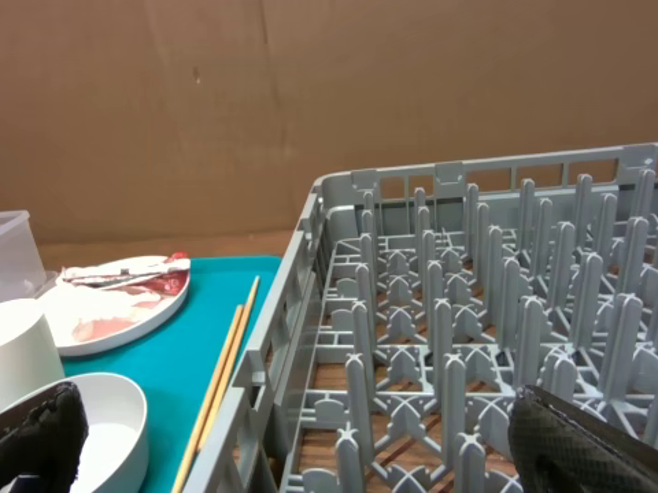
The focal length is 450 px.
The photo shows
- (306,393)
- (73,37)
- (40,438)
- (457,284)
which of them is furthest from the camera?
(73,37)

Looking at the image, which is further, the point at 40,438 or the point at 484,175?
the point at 484,175

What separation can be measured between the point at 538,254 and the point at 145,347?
0.389 meters

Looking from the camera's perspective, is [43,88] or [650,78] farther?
[43,88]

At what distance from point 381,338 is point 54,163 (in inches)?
23.31

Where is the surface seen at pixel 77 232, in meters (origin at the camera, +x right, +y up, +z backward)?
(-0.424, 0.024, -0.717)

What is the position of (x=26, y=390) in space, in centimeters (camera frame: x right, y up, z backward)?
(-23.8, -11.4, -33.0)

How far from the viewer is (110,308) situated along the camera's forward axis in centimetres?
46.7

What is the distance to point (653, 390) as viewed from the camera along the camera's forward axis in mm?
301

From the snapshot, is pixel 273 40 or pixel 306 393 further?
pixel 273 40

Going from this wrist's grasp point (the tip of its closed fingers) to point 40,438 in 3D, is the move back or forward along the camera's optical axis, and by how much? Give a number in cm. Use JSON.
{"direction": "back", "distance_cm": 1.9}

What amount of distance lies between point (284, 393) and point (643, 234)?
0.290m

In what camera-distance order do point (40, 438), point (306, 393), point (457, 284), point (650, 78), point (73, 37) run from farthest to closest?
point (73, 37), point (650, 78), point (457, 284), point (306, 393), point (40, 438)

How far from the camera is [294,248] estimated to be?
0.358 meters

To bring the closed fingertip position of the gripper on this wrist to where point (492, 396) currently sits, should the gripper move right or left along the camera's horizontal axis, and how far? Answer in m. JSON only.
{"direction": "right", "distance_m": 0.113}

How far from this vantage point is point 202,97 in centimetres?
58.4

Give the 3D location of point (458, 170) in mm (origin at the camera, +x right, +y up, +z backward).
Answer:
(143, 85, -508)

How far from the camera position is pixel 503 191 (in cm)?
51.3

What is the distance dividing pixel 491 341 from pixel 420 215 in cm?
19.4

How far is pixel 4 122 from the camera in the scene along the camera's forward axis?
64.3 cm

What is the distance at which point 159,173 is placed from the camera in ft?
2.111

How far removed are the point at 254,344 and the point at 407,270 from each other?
9.96 inches

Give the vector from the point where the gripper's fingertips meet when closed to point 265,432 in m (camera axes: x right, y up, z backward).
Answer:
(-0.031, -0.077, -0.170)

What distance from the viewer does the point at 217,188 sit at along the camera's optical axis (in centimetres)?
64.3

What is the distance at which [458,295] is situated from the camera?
417 millimetres

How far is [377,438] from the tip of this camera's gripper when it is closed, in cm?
23.3

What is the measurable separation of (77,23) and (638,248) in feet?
2.209
